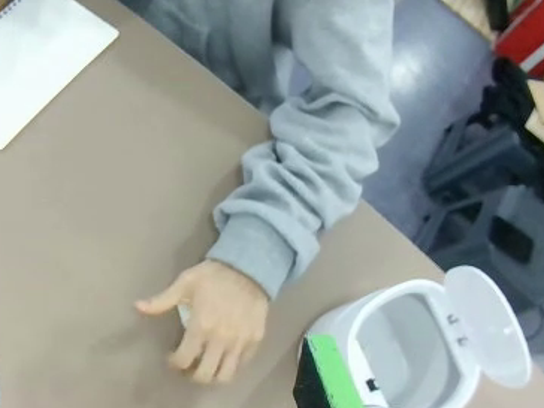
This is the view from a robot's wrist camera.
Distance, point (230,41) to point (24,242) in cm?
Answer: 36.3 centimetres
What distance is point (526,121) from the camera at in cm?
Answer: 135.8 centimetres
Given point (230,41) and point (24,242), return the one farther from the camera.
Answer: Point (230,41)
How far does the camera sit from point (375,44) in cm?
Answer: 57.0 centimetres
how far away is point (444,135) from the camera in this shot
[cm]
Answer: 187.0 centimetres
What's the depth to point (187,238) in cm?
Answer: 57.5 centimetres
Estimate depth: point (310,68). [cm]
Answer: 59.1 centimetres
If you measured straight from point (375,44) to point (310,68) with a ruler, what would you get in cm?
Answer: 7.8 centimetres
